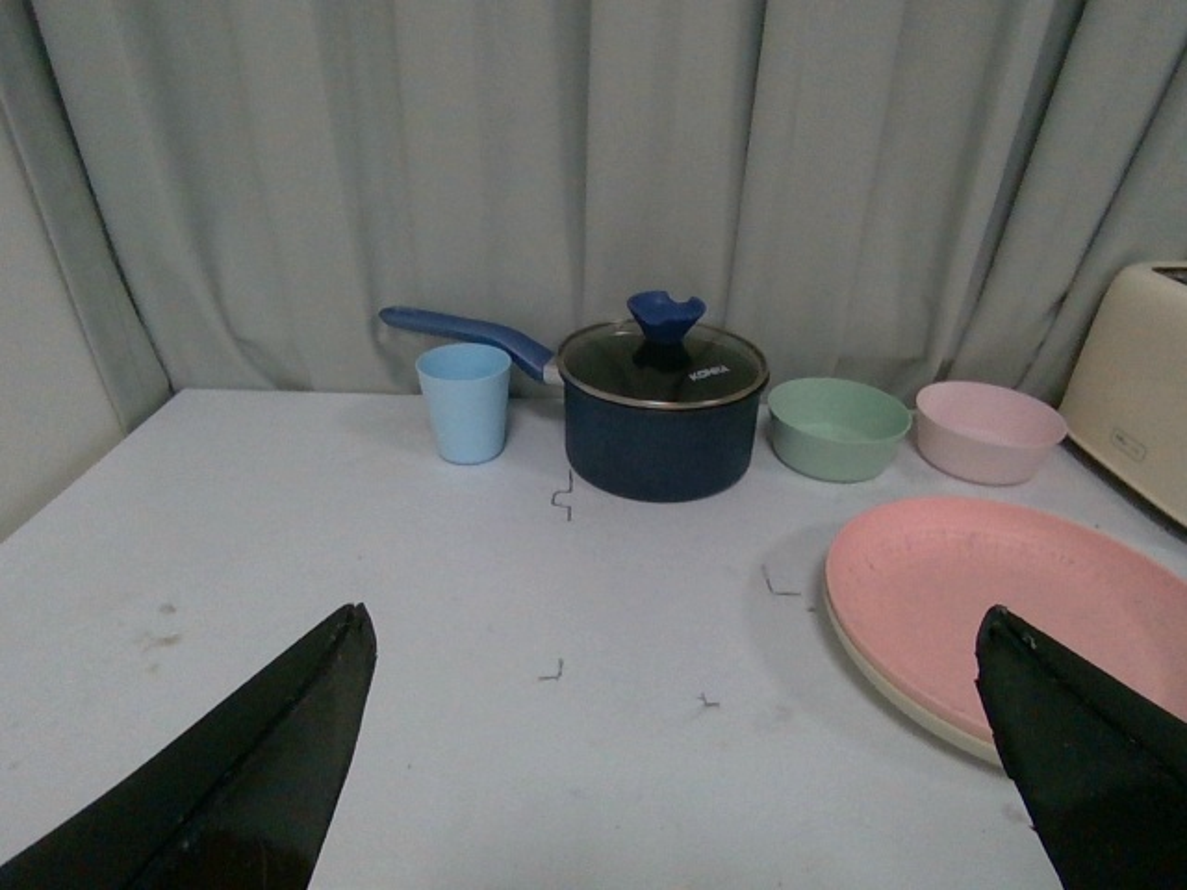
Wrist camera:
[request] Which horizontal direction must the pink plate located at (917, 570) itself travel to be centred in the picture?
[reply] left
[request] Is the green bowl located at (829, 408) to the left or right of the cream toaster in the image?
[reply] left
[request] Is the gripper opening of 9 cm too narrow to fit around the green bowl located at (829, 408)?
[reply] yes
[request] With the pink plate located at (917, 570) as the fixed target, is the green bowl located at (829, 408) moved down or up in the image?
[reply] down
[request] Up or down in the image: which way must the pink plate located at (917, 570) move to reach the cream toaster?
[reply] up
